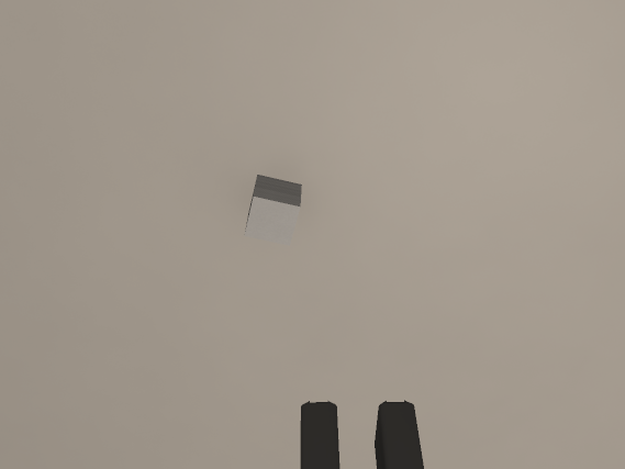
The distance between the camera and the cube @ x=274, y=210 comes out to 31.3 cm.
Of point x=190, y=99 and point x=282, y=303, the camera is farther from point x=282, y=303.
A straight line from point x=190, y=99 to the cube @ x=274, y=210 would be 6.0 cm long.
